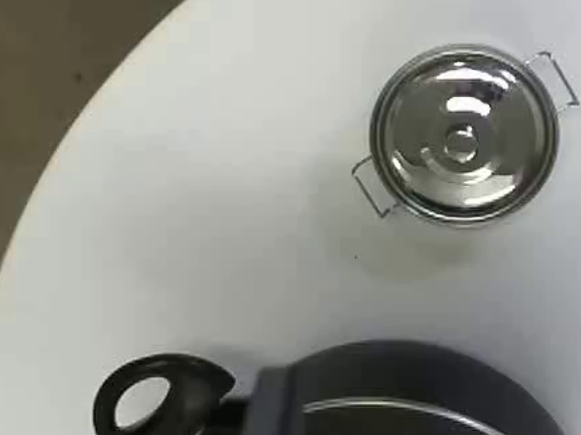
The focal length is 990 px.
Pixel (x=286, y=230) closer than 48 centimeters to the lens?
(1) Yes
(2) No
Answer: (2)
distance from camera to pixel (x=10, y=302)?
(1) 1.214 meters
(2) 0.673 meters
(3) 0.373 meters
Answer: (2)
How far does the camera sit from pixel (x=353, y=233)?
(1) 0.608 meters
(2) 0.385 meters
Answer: (1)
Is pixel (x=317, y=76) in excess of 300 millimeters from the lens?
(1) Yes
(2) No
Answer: (1)
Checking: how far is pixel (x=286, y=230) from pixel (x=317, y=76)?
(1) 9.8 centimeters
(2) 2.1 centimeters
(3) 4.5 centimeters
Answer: (1)
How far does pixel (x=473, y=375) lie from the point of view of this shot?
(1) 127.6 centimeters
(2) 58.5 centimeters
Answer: (2)
